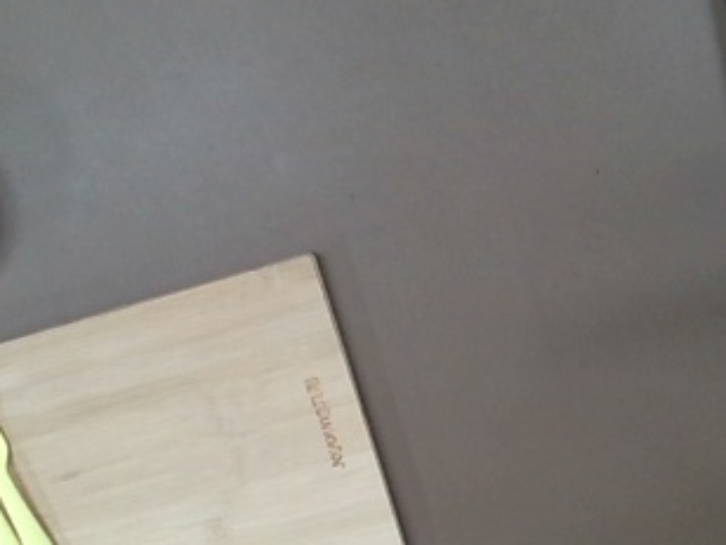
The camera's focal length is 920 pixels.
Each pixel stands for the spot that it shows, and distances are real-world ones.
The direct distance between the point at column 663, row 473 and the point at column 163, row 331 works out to 37 centimeters.
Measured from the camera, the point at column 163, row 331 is 65 centimeters away.
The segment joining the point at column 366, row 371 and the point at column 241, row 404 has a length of 9 centimeters.
